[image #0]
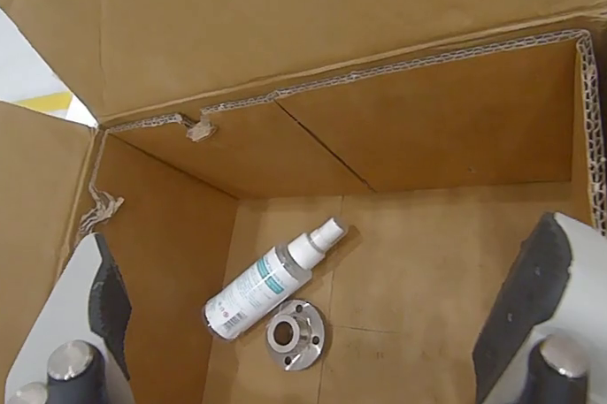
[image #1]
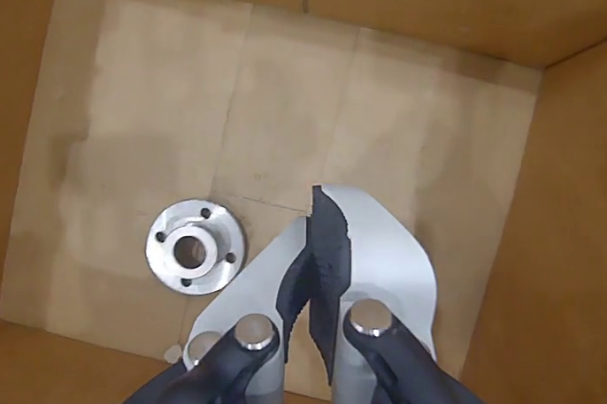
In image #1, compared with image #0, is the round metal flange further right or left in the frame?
Left
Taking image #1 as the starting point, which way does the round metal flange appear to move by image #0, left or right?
Right
